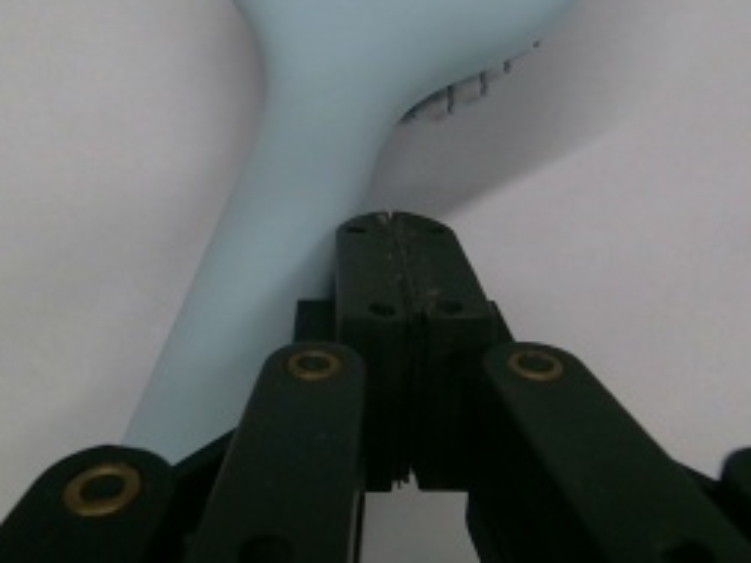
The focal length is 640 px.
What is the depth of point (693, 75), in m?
0.136
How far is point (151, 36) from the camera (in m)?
0.141
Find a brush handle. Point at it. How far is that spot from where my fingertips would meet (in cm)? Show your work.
Where the fingertips would meet: pixel (404, 279), depth ≈ 11.2 cm
Brush handle: pixel (301, 187), depth ≈ 9.4 cm
Forward = object depth - fingertip depth = 9.4 - 11.2 = -1.8 cm
Right of the fingertips ≈ -1.7 cm
Down from the fingertips ≈ -1.4 cm
Distance = √(forward² + right² + down²) = √((-1.8)² + (-1.7)² + (-1.4)²) = 2.8 cm
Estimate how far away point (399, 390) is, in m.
0.076
